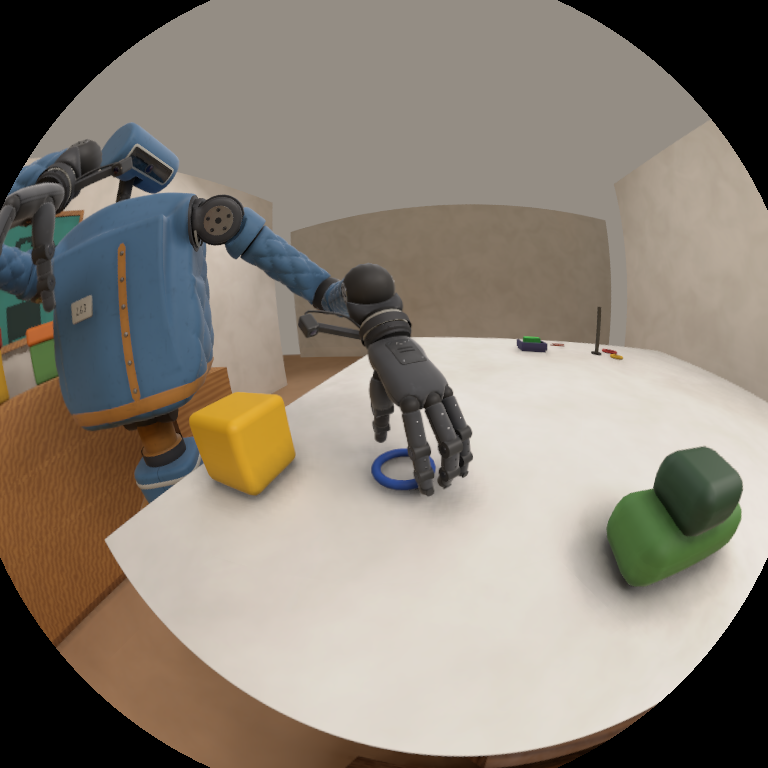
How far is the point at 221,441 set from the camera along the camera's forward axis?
23.0 cm

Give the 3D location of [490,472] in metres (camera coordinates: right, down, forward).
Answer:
(0.131, 0.108, 0.280)

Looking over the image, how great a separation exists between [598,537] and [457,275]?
4.472 meters

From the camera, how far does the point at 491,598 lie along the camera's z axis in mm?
129

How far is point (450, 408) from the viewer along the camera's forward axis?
24.9cm

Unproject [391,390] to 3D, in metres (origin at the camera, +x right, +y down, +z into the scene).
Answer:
(0.007, 0.006, 0.246)

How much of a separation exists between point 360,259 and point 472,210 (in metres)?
2.256

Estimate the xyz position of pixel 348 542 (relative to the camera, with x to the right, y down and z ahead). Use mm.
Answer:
(-32, 145, 199)

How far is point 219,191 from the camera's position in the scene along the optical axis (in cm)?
175.2

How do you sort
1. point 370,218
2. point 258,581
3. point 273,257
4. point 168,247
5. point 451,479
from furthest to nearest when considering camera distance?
point 370,218
point 273,257
point 168,247
point 451,479
point 258,581

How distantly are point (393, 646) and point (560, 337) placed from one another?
195.34 inches

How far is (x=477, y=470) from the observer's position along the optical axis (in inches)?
11.31

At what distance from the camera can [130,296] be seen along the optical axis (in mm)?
267

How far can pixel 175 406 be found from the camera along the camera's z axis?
360 mm

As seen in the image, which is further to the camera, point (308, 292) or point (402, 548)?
point (308, 292)

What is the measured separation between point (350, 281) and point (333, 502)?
26.2cm

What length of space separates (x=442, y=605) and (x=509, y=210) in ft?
16.398

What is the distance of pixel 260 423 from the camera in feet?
0.856

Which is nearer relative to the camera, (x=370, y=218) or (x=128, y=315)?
(x=128, y=315)

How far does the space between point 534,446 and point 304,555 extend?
325 mm

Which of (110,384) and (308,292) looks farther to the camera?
(308,292)

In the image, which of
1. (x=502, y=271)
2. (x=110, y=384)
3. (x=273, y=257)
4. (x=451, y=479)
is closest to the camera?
(x=451, y=479)

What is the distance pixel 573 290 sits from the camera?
343.3cm
